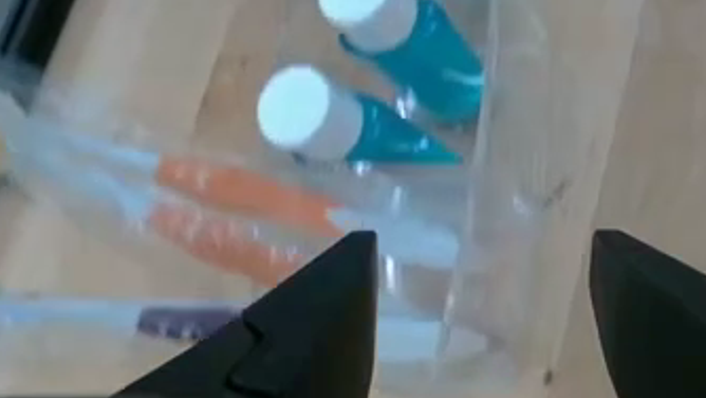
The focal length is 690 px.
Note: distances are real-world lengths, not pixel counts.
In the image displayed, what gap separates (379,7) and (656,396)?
12.7cm

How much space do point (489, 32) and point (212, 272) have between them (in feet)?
0.503

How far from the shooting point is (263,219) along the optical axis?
0.196m

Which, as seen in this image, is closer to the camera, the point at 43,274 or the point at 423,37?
the point at 423,37

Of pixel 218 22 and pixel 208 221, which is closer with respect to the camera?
pixel 208 221

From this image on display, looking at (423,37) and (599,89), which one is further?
(599,89)

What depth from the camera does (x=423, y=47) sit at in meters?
0.201

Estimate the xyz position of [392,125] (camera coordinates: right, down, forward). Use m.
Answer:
(0.012, -0.022, 0.203)

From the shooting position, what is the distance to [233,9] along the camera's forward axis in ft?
1.082

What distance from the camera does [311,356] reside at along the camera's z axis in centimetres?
6.9

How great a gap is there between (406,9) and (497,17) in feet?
0.297

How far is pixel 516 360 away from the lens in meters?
0.237

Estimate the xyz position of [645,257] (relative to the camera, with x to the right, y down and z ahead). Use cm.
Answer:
(4.0, 0.8, 9.1)

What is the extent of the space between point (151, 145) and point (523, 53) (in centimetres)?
18.1

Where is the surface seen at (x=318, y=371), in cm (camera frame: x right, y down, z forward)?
(-0.3, 1.7, 7.2)

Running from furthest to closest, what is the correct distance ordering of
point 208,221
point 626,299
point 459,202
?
1. point 459,202
2. point 208,221
3. point 626,299

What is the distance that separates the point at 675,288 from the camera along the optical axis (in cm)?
8.0

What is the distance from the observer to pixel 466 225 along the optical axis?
9.96 inches

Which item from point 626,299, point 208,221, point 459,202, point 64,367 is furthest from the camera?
point 64,367

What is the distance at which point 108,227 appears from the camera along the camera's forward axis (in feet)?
1.101

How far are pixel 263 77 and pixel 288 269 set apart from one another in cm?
14.2

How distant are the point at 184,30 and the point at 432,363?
0.663 ft

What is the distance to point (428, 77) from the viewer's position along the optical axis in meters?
0.214
